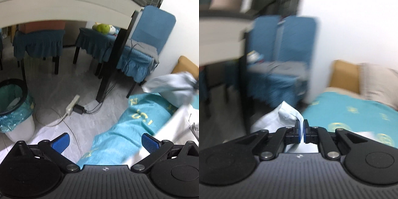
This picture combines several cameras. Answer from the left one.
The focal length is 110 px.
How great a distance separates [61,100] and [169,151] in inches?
32.24

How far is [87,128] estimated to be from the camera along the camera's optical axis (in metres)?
0.712

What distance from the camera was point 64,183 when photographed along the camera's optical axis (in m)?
0.044

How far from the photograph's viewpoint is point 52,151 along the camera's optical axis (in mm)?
74

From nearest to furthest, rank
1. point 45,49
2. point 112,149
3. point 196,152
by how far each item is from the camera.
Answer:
point 196,152
point 112,149
point 45,49

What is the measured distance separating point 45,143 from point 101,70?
1093mm

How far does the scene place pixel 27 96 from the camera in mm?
440

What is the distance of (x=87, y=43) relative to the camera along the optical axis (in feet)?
3.300

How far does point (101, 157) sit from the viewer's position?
8.85 inches

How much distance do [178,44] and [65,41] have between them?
4.719 ft

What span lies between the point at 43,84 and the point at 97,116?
0.532 meters

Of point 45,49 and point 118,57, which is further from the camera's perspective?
point 45,49

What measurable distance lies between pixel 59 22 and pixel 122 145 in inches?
35.06

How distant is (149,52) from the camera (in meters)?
0.849

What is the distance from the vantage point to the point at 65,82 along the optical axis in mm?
980

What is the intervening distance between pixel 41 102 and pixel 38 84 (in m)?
0.216

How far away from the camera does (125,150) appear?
0.769ft

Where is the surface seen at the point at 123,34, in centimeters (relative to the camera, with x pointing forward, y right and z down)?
(53.9, 12.2, -35.7)

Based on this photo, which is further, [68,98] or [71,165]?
[68,98]

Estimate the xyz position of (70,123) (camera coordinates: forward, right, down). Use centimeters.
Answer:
(70.8, -18.4, 14.9)

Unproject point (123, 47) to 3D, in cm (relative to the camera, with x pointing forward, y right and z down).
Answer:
(60.2, 13.3, -30.5)

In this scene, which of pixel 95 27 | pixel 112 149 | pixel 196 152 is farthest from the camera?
pixel 95 27

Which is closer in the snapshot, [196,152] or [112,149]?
[196,152]
